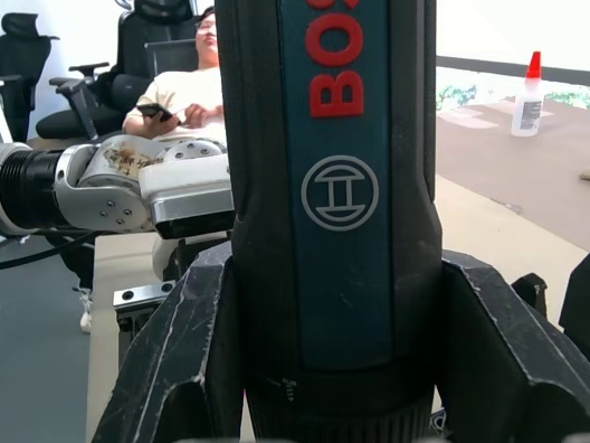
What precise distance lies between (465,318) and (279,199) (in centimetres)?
3.5

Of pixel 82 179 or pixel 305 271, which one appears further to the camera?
pixel 82 179

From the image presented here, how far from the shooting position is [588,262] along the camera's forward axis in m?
0.150

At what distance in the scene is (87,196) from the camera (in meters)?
0.279

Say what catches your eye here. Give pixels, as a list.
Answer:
- person (196, 82)

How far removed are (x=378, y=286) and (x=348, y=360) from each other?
0.014 m

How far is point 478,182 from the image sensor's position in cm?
49.6

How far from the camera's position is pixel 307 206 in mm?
67

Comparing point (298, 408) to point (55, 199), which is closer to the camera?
point (298, 408)

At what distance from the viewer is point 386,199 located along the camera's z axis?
0.067 m

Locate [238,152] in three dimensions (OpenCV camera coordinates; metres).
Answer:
(-0.009, -0.011, 0.069)

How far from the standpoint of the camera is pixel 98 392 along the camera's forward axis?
27.6 centimetres

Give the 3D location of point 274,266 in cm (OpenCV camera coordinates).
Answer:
(-0.3, 0.7, 7.0)

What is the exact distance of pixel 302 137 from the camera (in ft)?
0.211

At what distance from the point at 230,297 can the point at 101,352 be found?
10.90 inches

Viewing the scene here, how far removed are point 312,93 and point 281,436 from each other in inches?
2.46

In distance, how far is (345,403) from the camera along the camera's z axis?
0.076 meters

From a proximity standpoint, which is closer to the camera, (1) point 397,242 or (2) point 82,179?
(1) point 397,242
